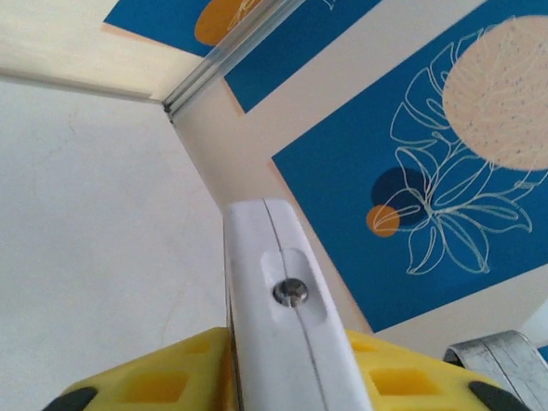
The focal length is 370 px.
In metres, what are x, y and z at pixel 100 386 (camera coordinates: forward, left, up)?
(0.063, 0.030, -0.032)

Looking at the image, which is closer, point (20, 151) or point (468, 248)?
point (20, 151)

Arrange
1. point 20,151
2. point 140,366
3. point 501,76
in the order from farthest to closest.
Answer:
point 501,76
point 20,151
point 140,366

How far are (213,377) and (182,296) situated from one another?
1.716ft

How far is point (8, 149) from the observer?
1.518 feet

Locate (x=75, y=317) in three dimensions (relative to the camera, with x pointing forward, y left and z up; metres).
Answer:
(0.421, 0.230, -0.130)

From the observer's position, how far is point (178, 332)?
52.0 cm

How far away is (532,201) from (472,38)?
283 millimetres

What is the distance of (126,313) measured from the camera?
1.552 feet

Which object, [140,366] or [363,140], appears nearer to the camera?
[140,366]

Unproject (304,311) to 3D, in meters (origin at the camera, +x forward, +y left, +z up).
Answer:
(0.061, -0.005, -0.018)

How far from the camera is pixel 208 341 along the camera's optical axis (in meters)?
0.08

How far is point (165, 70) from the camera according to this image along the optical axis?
73.4 cm

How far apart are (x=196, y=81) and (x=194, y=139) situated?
0.423 ft

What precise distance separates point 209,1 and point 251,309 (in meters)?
0.68

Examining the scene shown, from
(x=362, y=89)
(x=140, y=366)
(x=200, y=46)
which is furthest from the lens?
(x=200, y=46)

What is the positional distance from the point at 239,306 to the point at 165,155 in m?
0.68

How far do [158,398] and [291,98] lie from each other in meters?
0.72

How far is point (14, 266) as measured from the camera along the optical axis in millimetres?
398

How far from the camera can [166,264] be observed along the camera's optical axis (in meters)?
0.57

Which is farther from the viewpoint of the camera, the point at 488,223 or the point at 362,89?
the point at 362,89

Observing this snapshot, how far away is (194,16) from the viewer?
64.3cm

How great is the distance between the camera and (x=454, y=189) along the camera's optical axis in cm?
63.5
